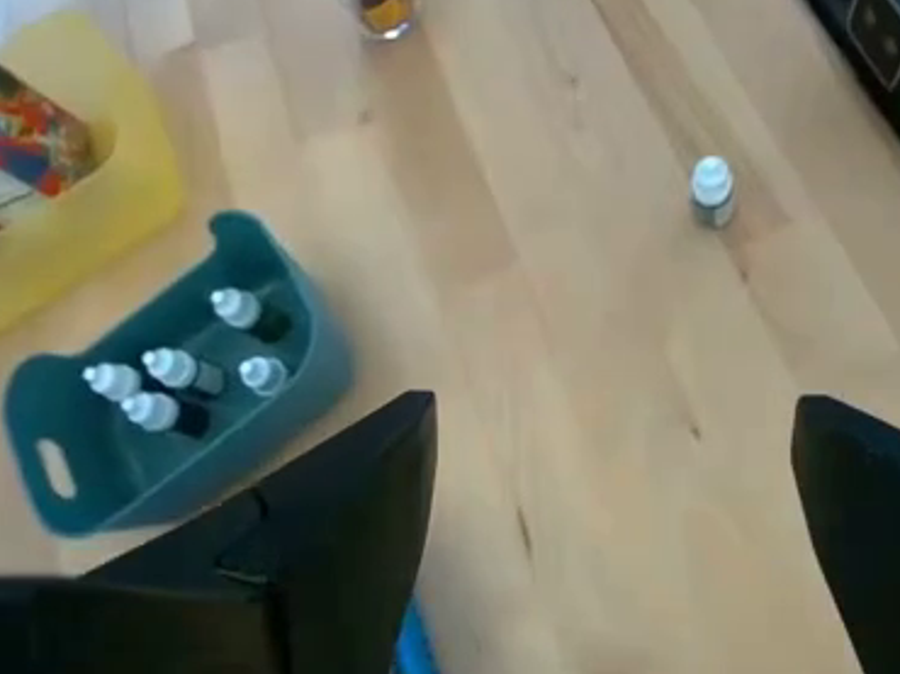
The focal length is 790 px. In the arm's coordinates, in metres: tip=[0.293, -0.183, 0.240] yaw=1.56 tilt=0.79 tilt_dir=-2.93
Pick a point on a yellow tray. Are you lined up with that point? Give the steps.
Yellow tray: at (64, 242)
Spot straight below the gripper: (695, 565)
Gap right in the image ≈ -0.324 m
Gap up in the image ≈ 0.169 m
Image right, in the arm's axes = (cos(yaw), sin(yaw)) = (cos(1.56), sin(1.56)) = (0.011, 1.000)
Image up, in the arm's axes = (-sin(yaw), cos(yaw)) = (-1.000, 0.011)
Move = gap right × image right + gap up × image up = -0.324 × (0.011, 1.000) + 0.169 × (-1.000, 0.011) = (-0.173, -0.322) m
Target = tip + move = (0.293, -0.183) + (-0.173, -0.322) = (0.120, -0.505) m
Length of the move = √((-0.173)² + (-0.322)²) = 0.366 m
Lined up (within 0.02 m)? 0.366 ≥ 0.02, so no
